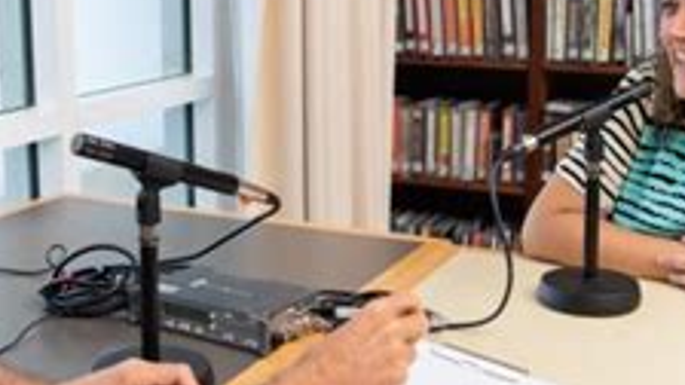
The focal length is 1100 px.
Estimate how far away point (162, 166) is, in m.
1.15
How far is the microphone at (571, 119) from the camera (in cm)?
140.0
